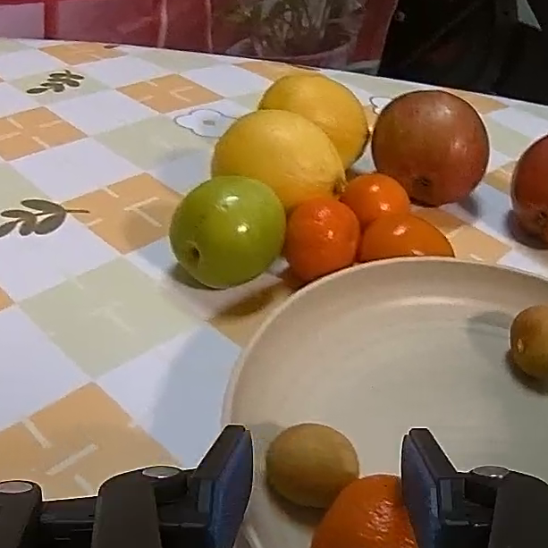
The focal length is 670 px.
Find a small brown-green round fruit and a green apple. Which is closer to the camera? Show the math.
Small brown-green round fruit: at (308, 461), depth ≈ 18.9 cm
Green apple: at (229, 227), depth ≈ 26.3 cm
Compare the depths: 18.9 < 26.3
Closer to the camera: small brown-green round fruit
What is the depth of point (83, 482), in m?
0.199
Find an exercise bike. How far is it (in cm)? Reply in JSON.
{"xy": [458, 29], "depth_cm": 138.1}
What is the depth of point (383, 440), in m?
0.229
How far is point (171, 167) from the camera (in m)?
0.361
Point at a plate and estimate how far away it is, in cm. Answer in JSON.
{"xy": [373, 352], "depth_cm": 25.9}
